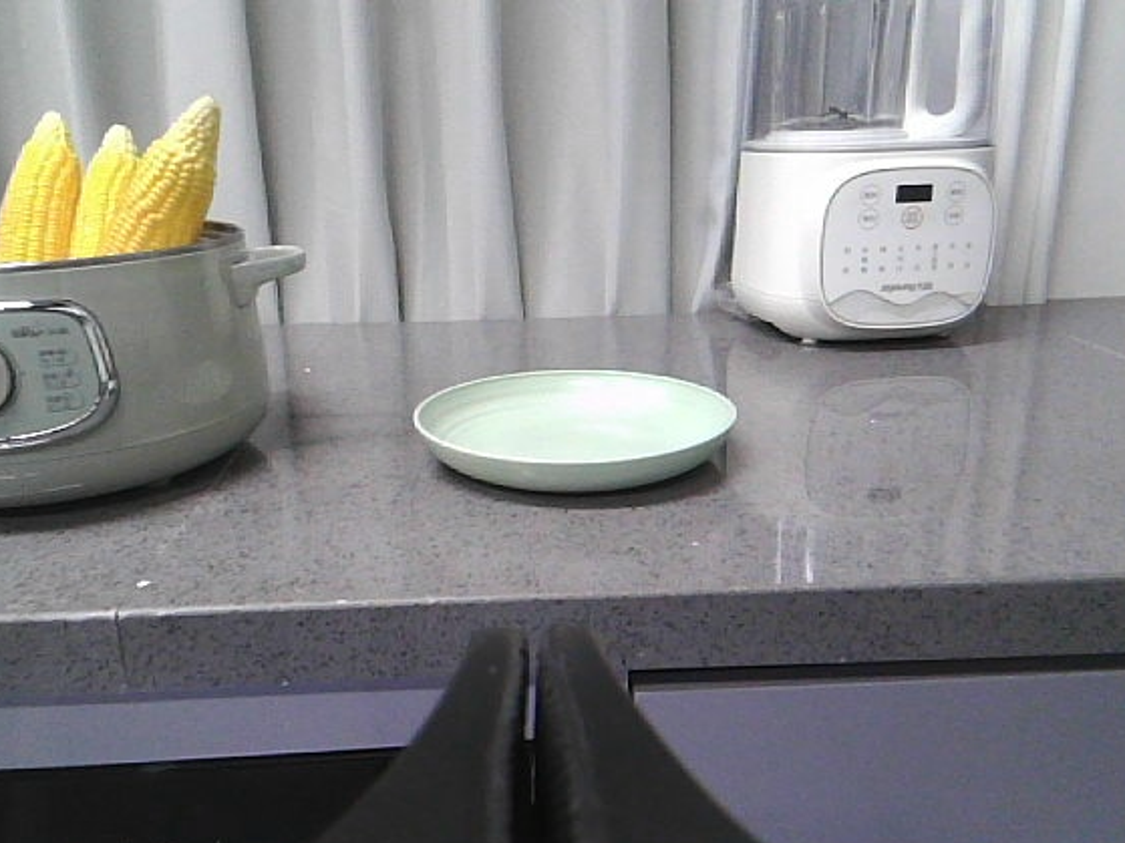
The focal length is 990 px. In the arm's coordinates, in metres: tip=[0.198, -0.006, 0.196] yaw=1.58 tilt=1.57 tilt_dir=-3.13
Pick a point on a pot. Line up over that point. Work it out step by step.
Pot: at (85, 377)
Where the gripper would land: below the image
Offset right in the image: about -0.222 m
Offset up in the image: about 0.382 m
Image right, in the arm's axes = (cos(yaw), sin(yaw)) = (cos(1.58), sin(1.58)) = (-0.009, 1.000)
Image up, in the arm's axes = (-sin(yaw), cos(yaw)) = (-1.000, -0.009)
Move = offset right * image right + offset up * image up = -0.222 * (-0.009, 1.000) + 0.382 * (-1.000, -0.009) = (-0.380, -0.225) m
New position = tip + move = (0.198, -0.006) + (-0.380, -0.225) = (-0.182, -0.231) m
Length of the move = sqrt((-0.380)^2 + (-0.225)^2) = 0.442 m
Lined up already (within 0.02 m)? 0.442 >= 0.02, so no
